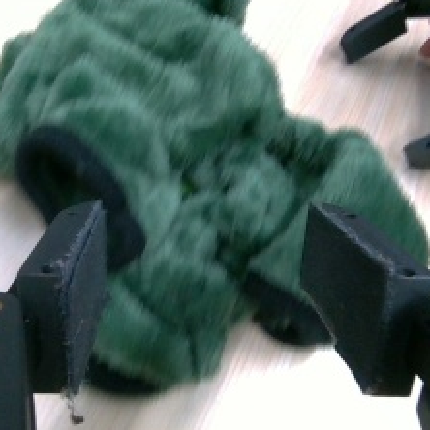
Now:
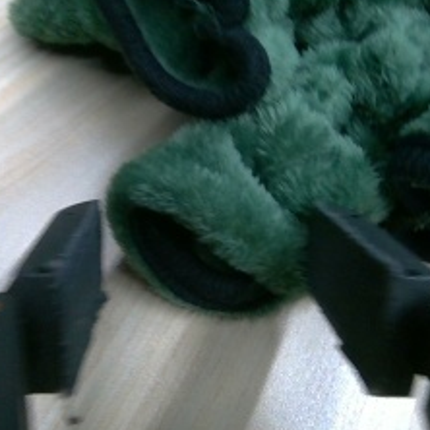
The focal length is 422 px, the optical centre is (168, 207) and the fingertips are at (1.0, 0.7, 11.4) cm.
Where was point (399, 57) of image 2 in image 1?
[245, 212]
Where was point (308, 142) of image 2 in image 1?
[178, 280]
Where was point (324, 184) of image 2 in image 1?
[194, 307]
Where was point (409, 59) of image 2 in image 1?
[252, 213]
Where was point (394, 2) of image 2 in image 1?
[250, 157]
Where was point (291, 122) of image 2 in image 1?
[164, 267]
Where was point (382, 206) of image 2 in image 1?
[249, 307]
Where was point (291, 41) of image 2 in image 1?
[175, 191]
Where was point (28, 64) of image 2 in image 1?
out of view
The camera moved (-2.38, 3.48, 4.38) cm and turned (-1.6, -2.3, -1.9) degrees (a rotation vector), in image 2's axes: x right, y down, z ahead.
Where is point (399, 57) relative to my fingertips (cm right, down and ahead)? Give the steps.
In image 1: (245, 212)
Lens distortion: small
Corrected for the turn = (245, 212) rotated by (1.6, 2.3, 1.9) degrees = (263, 203)
Disparity in y = 203 - 57 = 146 px
Pixels from centre = 203 - 207 = -4 px
Depth = (focal length * move down - pixels from centre * move ahead) / disparity = (422 * 3.48 - (-4) * 4.38) / 146 = (1468.56 - (-17.52)) / 146 = 1486.08 / 146 = 10.2 cm
Right of the camera = (x - centre x) * depth / focal length = (399 - 168) * 10.2 / 422 = 5.6 cm
Down from the camera = (y - centre y) * depth / focal length = (57 - 207) * 10.2 / 422 = -3.6 cm
Offset = (right, down, depth) - fingertips = (5.6, -3.6, 10.2) - (1.0, 0.7, 11.4) = (4.6, -4.3, -1.2) cm
Between the fingers? no
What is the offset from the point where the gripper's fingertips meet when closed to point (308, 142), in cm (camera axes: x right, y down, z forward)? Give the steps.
In image 1: (178, 280)
Lens distortion: small
Corrected for the turn = (178, 280) rotated by (1.6, 2.3, 1.9) degrees = (193, 269)
Disparity in y = 269 - 142 = 127 px
Pixels from centre = 269 - 207 = 62 px
Depth = (focal length * move down - pixels from centre * move ahead) / disparity = (422 * 3.48 - 62 * 4.38) / 127 = (1468.56 - 271.56) / 127 = 1197 / 127 = 9.4 cm
Right of the camera = (x - centre x) * depth / focal length = (308 - 168) * 9.4 / 422 = 3.1 cm
Down from the camera = (y - centre y) * depth / focal length = (142 - 207) * 9.4 / 422 = -1.4 cm
Offset = (right, down, depth) - fingertips = (3.1, -1.4, 9.4) - (1.0, 0.7, 11.4) = (2.1, -2.1, -2.0) cm
Between the fingers? no
